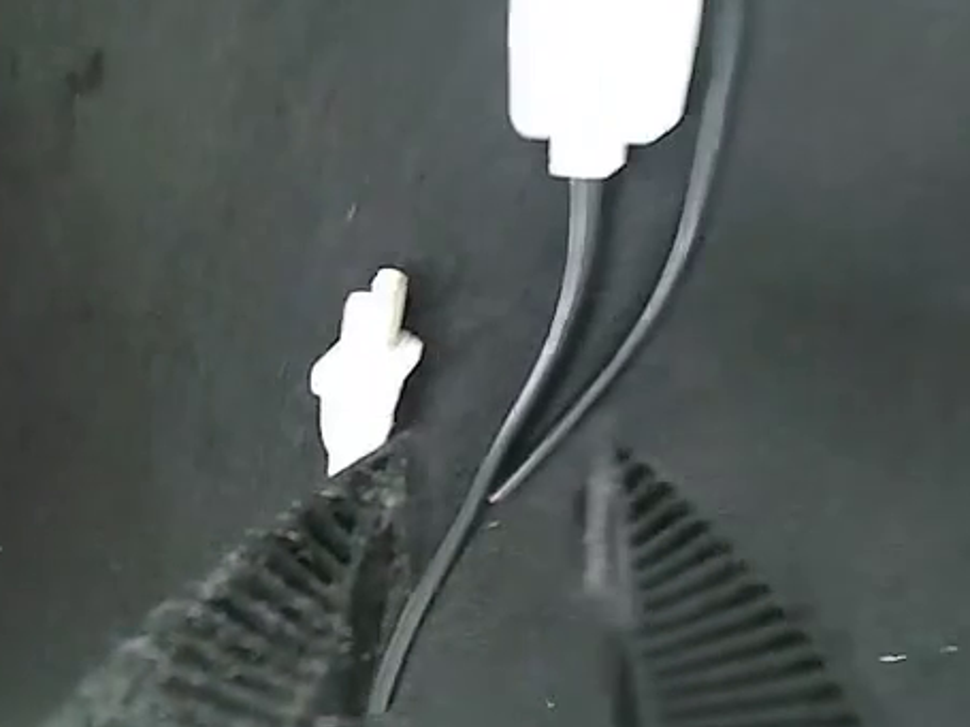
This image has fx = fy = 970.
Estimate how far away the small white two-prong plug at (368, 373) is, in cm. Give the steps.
Physical span ≈ 1.8 cm
Opposite edges: (322, 354), (402, 388)
Span in the image = √((402 - 322)² + (388 - 354)²) = 87 px
Distance = focal length × physical span / span in the image = 970 × 1.8 / 87 = 20.1 cm
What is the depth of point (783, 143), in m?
0.18
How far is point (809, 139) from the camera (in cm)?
18.5
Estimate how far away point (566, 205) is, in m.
0.19
